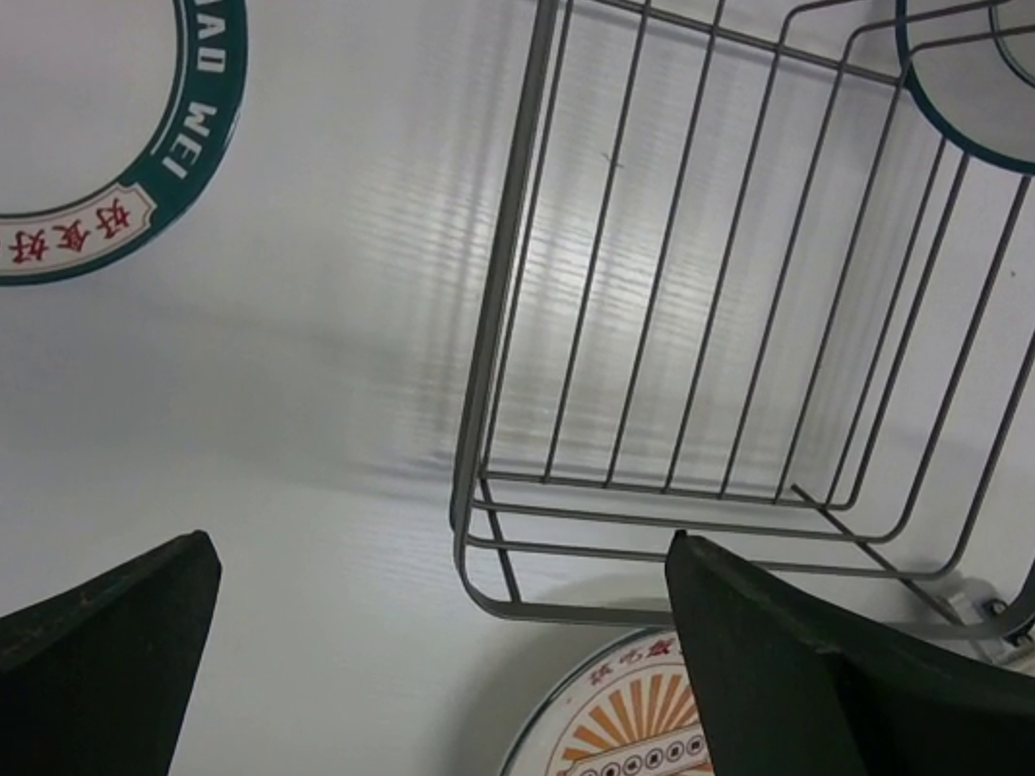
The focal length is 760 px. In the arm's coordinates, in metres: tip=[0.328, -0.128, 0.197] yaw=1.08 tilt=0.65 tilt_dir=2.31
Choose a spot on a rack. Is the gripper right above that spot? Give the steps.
Rack: at (768, 303)
Going straight down, the gripper lands at: (347, 387)
Offset right in the picture ≈ 0.198 m
Offset up in the picture ≈ 0.030 m
Picture right, in the arm's axes = (cos(yaw), sin(yaw)) = (cos(1.08), sin(1.08)) = (0.471, 0.882)
Picture up, in the arm's axes = (-sin(yaw), cos(yaw)) = (-0.882, 0.471)
Move = offset right × picture right + offset up × picture up = 0.198 × (0.471, 0.882) + 0.030 × (-0.882, 0.471) = (0.067, 0.189) m
Goal = tip + move = (0.328, -0.128) + (0.067, 0.189) = (0.395, 0.061) m
Length of the move = √(0.067² + 0.189²) = 0.201 m
Lined up (within 0.02 m)? 0.201 ≥ 0.02, so no
